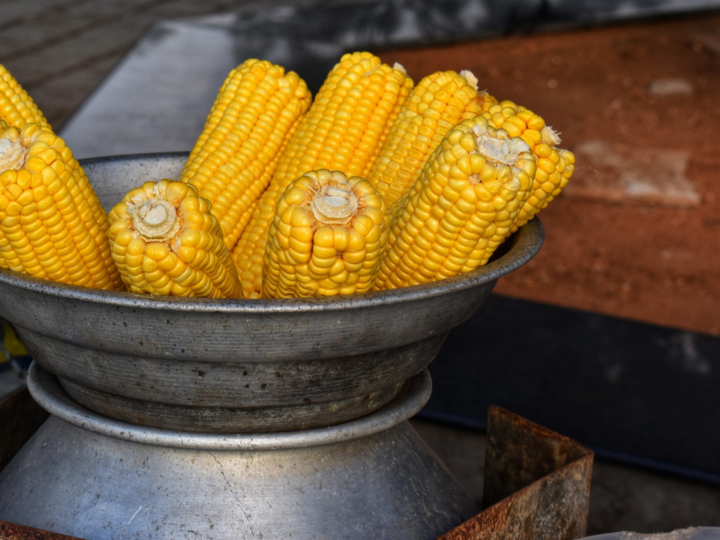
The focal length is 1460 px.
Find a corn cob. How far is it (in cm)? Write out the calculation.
Location: (327, 143)
Endpoints: (237, 267), (385, 66)
Size in the image = sqrt((385 - 237)**2 + (267 - 66)**2) = 250 px
Actual size ~ 15.2 cm
Depth = focal length * actual size / size in the image = 1460 * 15.2 / 250 = 88.8 cm
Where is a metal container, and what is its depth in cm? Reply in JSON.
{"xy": [225, 336], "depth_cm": 72.8}
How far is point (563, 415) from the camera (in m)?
1.317
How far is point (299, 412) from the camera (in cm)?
79.1
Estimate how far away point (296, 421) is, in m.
0.793
